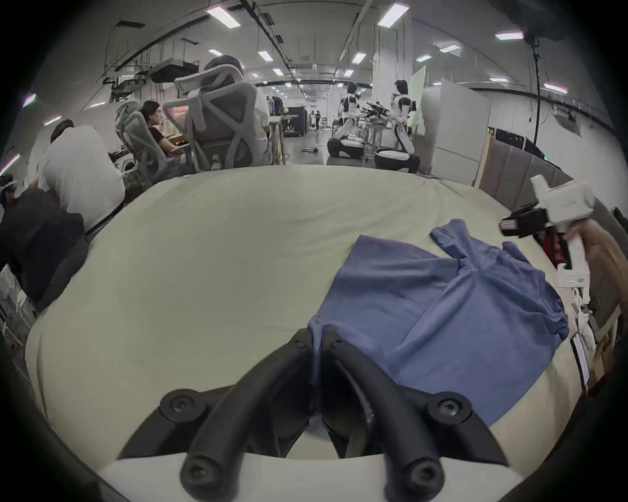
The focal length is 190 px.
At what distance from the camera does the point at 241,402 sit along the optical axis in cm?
4.7

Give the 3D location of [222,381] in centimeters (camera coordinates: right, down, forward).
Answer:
(-8.2, 11.6, 12.6)

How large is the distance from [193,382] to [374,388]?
16.5cm

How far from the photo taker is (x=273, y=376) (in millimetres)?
64

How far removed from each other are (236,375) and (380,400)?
5.36 inches

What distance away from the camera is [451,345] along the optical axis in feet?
0.447

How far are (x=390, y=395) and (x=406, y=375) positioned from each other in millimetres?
105

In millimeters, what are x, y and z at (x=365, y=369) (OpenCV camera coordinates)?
(22, 49, 66)

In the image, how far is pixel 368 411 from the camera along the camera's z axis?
4.8 cm

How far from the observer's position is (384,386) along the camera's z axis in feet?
0.183

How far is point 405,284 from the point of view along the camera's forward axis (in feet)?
0.609

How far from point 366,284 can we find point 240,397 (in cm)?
16.2

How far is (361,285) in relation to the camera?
189 millimetres

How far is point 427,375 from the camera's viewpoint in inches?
4.79

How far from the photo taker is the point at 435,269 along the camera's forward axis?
7.57 inches

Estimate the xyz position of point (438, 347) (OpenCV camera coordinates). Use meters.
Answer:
(0.119, 0.092, 0.137)
